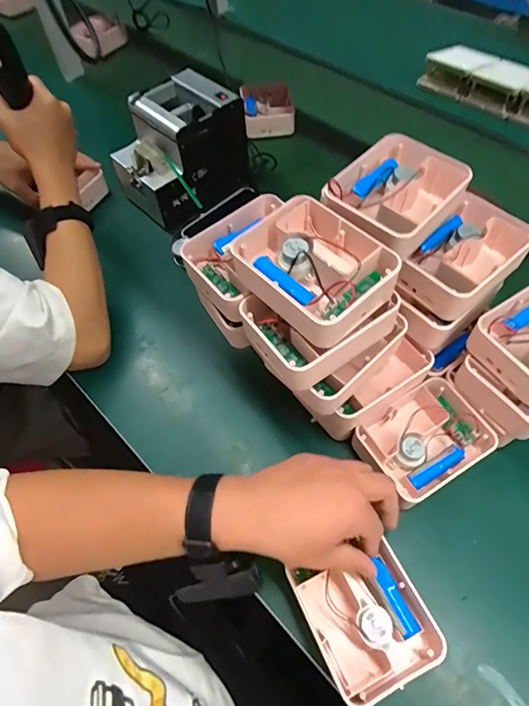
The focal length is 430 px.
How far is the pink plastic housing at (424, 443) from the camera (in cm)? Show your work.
Opposite edges: (362, 461), (459, 393)
Actual size ≈ 12.9 cm
Size in the image = √((459 - 362)² + (461 - 393)²) = 118 px
Depth = focal length · actual size / size in the image = 430 · 12.9 / 118 = 47.0 cm
